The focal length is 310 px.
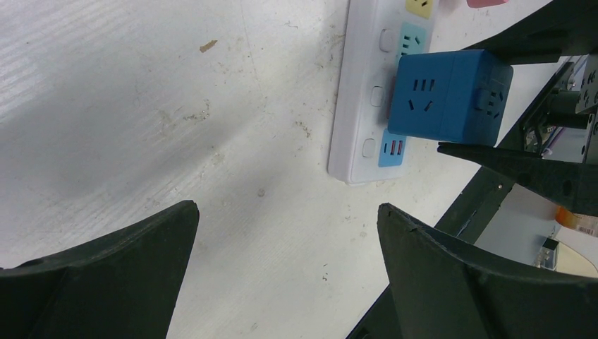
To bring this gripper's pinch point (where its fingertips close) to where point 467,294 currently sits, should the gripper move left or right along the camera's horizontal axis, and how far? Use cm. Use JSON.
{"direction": "right", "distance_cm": 4.5}

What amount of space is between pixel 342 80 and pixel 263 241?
0.146 meters

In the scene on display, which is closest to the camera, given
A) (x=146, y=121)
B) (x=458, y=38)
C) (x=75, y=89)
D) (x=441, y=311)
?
(x=441, y=311)

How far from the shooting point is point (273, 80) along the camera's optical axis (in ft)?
0.716

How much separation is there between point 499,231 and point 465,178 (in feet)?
0.744

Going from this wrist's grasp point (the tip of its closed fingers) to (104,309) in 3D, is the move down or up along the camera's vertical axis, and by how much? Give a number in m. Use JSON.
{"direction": "down", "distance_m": 0.018}

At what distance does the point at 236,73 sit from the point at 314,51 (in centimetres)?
6.7

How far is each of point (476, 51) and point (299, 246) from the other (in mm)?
201

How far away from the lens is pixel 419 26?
9.80 inches

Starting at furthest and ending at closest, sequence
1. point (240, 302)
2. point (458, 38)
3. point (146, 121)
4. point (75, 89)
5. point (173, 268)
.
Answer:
1. point (458, 38)
2. point (240, 302)
3. point (146, 121)
4. point (75, 89)
5. point (173, 268)

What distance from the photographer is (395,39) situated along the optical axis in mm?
237

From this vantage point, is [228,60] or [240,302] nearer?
[228,60]

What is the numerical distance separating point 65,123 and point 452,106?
0.225m

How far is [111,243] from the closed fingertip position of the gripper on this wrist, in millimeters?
78

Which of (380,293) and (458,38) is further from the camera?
(380,293)

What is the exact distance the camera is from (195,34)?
180 mm

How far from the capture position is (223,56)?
19.3 cm

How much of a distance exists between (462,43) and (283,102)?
0.820 ft

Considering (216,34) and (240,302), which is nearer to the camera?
(216,34)

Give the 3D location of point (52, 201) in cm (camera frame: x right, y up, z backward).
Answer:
(-13.1, -1.5, -16.1)

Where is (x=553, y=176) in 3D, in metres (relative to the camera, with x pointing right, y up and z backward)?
(0.128, -0.001, -0.150)

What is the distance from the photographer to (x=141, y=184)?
0.185m

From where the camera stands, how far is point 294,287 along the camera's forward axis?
290mm

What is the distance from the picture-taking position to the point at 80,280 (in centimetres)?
6.9

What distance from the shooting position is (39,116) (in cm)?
14.9

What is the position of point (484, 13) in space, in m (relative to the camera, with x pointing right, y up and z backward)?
(0.220, 0.188, -0.355)

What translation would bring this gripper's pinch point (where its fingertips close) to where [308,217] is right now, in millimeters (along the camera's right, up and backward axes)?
(15, -23, -126)
